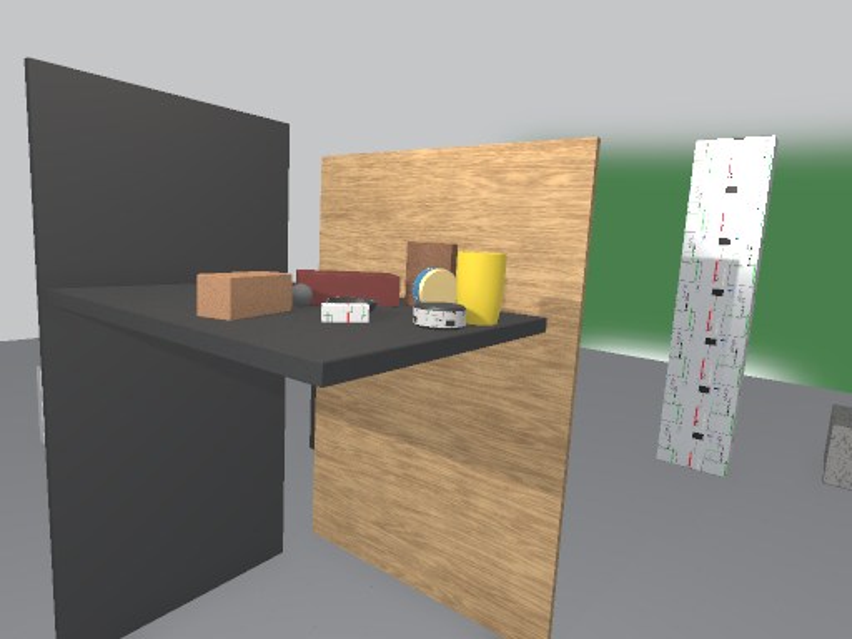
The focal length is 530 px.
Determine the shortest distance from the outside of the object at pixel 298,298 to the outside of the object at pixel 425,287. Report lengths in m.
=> Around 0.187 m.
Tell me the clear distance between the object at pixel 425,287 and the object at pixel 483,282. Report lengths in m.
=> Around 0.056 m.
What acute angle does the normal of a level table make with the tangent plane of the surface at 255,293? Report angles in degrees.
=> Around 0°.
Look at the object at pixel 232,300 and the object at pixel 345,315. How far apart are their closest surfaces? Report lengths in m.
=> Around 0.097 m.
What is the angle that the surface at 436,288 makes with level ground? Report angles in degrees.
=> Around 90°.
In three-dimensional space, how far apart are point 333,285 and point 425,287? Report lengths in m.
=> Around 0.185 m.
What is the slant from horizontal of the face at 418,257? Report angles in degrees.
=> Around 90°.
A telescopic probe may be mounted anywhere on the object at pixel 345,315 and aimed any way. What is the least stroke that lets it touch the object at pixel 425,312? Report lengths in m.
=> Around 0.071 m.
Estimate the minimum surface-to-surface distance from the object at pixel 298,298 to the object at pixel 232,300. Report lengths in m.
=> Around 0.033 m.
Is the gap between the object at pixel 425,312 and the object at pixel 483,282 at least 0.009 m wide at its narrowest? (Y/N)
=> Y.
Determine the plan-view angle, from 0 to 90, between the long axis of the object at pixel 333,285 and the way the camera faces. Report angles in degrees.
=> Around 73°.
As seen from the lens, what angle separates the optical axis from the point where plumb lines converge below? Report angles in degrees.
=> Around 81°.
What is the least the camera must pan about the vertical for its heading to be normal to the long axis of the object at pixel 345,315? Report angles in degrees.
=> Around 17°.
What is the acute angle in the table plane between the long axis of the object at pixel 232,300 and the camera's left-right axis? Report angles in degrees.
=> Around 67°.
